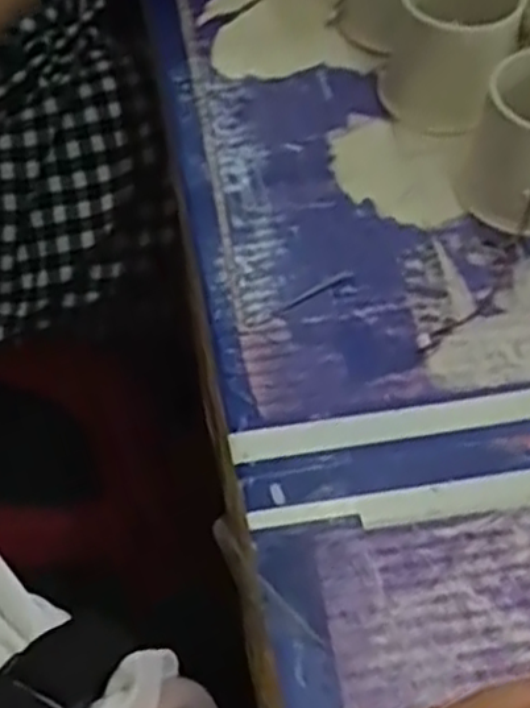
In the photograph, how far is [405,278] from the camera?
0.366 m

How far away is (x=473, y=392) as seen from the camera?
336 millimetres

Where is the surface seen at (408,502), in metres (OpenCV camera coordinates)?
(0.048, 0.050, 0.308)

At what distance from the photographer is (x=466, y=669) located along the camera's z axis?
0.276 metres

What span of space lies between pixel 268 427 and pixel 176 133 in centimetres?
15.7

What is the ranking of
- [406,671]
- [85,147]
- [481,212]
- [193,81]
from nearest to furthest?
1. [406,671]
2. [481,212]
3. [193,81]
4. [85,147]

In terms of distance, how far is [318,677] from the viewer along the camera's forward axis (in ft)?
0.892

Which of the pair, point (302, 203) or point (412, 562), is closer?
point (412, 562)

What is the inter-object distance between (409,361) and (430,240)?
6.3 cm

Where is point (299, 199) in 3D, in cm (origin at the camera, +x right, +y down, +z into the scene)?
(1.4, -6.4, 38.6)

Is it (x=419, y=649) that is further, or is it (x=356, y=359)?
(x=356, y=359)

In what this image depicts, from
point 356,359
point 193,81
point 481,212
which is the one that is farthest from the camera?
point 193,81

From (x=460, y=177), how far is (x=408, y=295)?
0.205ft

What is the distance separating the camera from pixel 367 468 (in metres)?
0.314

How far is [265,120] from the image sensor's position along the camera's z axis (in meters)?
0.428

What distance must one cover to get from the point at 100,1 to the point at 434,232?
0.375 metres

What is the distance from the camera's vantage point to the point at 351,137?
16.25 inches

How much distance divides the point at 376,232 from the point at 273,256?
0.148 ft

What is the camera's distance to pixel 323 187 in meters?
0.392

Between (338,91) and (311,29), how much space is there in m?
0.048

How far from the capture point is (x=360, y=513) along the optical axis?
1.002 ft

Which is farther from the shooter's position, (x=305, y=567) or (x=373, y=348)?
(x=373, y=348)

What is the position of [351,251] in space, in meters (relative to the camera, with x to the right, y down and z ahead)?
(0.035, -0.041, 0.374)
